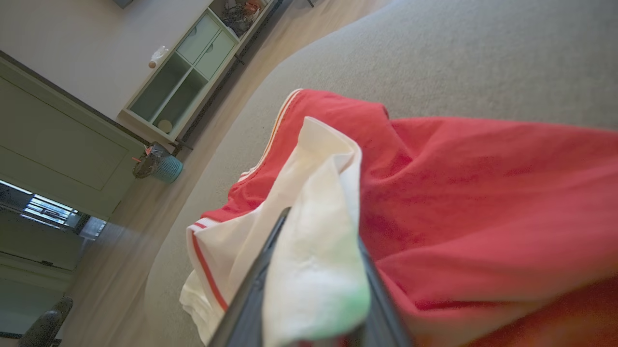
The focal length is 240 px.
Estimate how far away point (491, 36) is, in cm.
13.7
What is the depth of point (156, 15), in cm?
187.8
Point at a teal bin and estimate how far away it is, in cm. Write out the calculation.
Location: (168, 170)
Edge pixels: (161, 180), (176, 158)
Span in the image = sqrt((176 - 161)^2 + (180 - 158)^2) = 27 px
Real span: about 19.2 cm
Depth = focal length * real span / span in the image = 240 * 19.2 / 27 = 170.7 cm
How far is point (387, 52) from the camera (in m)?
0.198
